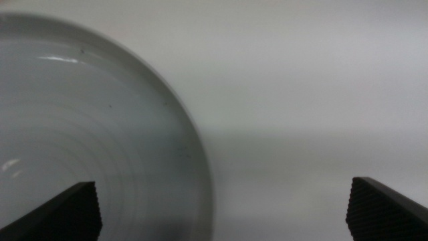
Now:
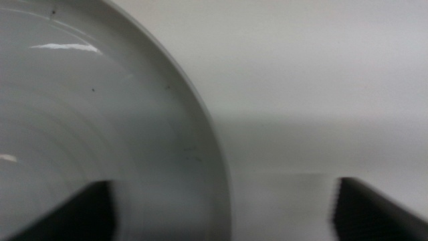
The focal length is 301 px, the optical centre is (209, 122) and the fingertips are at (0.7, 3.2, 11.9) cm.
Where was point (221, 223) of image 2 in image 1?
[206, 212]
